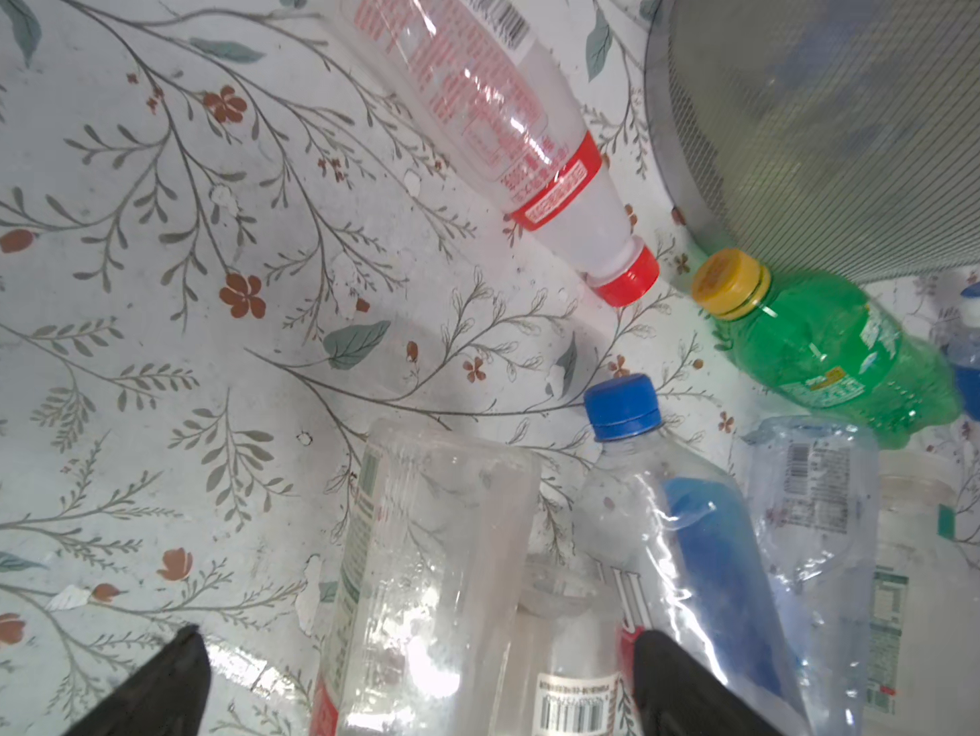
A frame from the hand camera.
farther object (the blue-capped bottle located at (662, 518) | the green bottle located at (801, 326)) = The green bottle
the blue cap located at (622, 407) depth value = 19.6 centimetres
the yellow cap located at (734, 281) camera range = 22.0 centimetres
